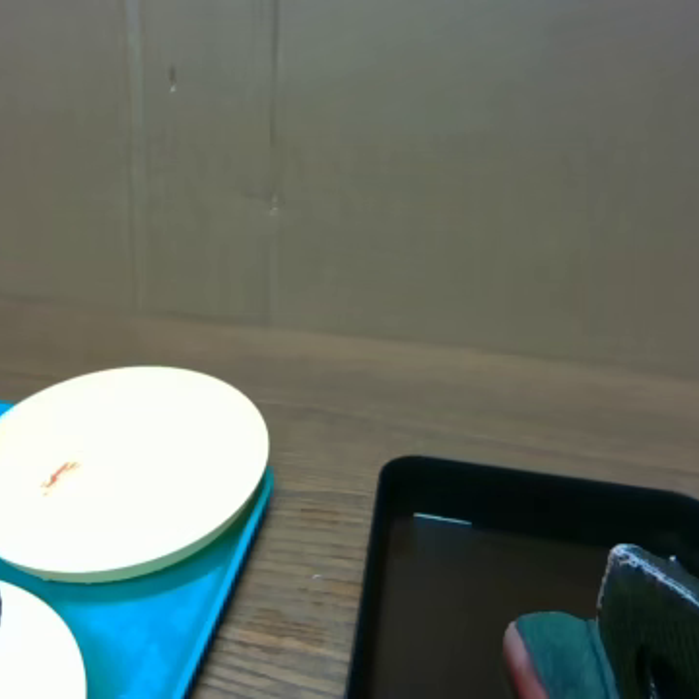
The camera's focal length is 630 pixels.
Query: If you were aiming the camera, would you swing it right or left to put the tray at pixel [142, 620] dead centre?
Result: left
Query: Suppose I mirror this picture across its horizontal axis. Would the top plate at pixel [109, 476] then appear on the right or left?
Result: left
